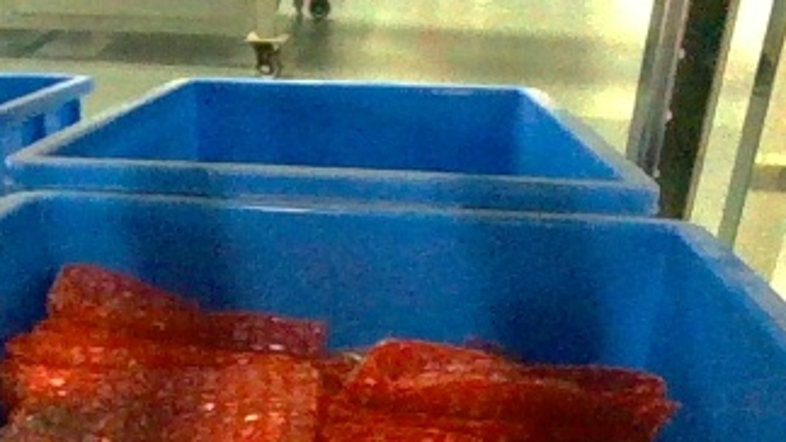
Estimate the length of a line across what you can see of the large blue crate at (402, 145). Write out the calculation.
True span ≈ 34.5 cm
Edges: (67, 133), (615, 153)
Span in pixels = √((615 − 67)² + (153 − 133)²) = 548 px
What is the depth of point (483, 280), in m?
0.490
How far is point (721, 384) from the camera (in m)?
0.383
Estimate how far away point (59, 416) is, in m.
0.416
